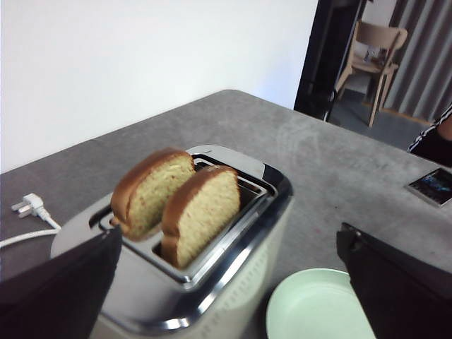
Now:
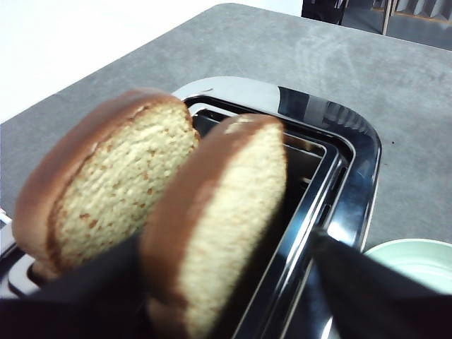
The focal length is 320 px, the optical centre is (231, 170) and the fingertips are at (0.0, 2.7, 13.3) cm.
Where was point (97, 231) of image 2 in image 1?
[144, 208]
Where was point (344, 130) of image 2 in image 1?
[275, 183]
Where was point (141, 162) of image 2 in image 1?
[167, 180]
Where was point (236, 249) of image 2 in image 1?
[205, 227]
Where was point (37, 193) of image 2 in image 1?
[127, 183]
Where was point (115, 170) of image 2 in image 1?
[157, 181]
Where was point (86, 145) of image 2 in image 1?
[149, 167]
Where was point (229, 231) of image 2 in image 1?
[202, 214]
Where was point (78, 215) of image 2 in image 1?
[139, 197]
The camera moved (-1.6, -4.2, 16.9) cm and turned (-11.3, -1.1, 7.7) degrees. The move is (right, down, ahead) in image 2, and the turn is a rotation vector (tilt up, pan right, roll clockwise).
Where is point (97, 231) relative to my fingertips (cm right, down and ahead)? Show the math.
Match in image 1: (144, 208)
Lens distortion: small
Without the rotation = (144, 208) rotated by (11.3, 1.1, -7.7) degrees = (153, 156)
Shift in y = 156 - 231 = -75 px
Pixels from centre = 156 - 170 = -14 px
Depth = (focal length × move down - pixels from centre × move ahead) / shift = (320 × (-4.2) - (-14) × 16.9) / (-75) = (-1344 - (-236.6)) / (-75) = -1107.4 / (-75) = 14.8 cm
Right of the camera = (x - centre x) × depth / focal length = (97 - 231) × 14.8 / 320 = -6.2 cm
Down from the camera = (y - centre y) × depth / focal length = (231 - 170) × 14.8 / 320 = 2.8 cm
From the fingertips = (right, down, depth) - fingertips = (-6.2, 2.8, 14.8) - (0.0, 2.7, 13.3) = (-6.2, 0.1, 1.5) cm
If I closed now, would that point be between the fingertips? no
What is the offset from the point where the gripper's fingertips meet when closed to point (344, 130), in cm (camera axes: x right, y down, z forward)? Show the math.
Match in image 1: (275, 183)
Lens distortion: small
Without the rotation = (275, 183) rotated by (11.3, 1.1, -7.7) degrees = (279, 113)
Shift in x = 279 - 344 = -65 px
Pixels from centre = 279 - 231 = 48 px
Depth = (focal length × move right - pixels from centre × move ahead) / shift = (320 × (-1.6) - 48 × 16.9) / (-65) = (-512 - 811.2) / (-65) = -1323.2 / (-65) = 20.4 cm
Right of the camera = (x - centre x) × depth / focal length = (344 - 231) × 20.4 / 320 = 7.2 cm
Down from the camera = (y - centre y) × depth / focal length = (130 - 170) × 20.4 / 320 = -2.5 cm
From the fingertips = (right, down, depth) - fingertips = (7.2, -2.5, 20.4) - (0.0, 2.7, 13.3) = (7.2, -5.2, 7.1) cm
If I closed now, would that point be between the fingertips? no
